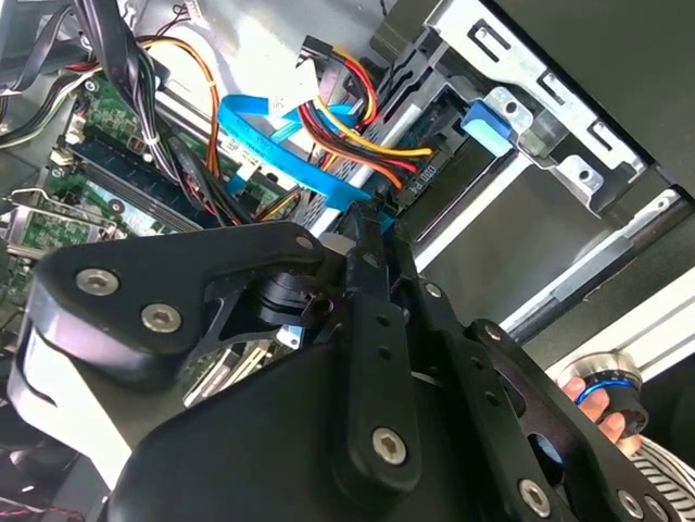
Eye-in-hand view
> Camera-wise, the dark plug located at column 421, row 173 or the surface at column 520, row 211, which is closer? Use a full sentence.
Of the two, the dark plug located at column 421, row 173 and the surface at column 520, row 211, the one nearest the camera is the dark plug located at column 421, row 173.
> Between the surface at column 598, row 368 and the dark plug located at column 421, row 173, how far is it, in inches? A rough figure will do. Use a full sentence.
The dark plug located at column 421, row 173 and the surface at column 598, row 368 sit about 14 in from each other.
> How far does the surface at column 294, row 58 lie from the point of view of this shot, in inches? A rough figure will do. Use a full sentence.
The surface at column 294, row 58 lies at roughly 11 in from the camera.
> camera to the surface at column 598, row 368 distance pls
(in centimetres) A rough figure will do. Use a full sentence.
Along the camera's viewing axis, the surface at column 598, row 368 is 39 cm out.
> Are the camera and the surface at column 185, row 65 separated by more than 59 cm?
no
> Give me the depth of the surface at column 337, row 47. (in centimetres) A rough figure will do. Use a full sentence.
The camera sees the surface at column 337, row 47 at a depth of 27 cm.
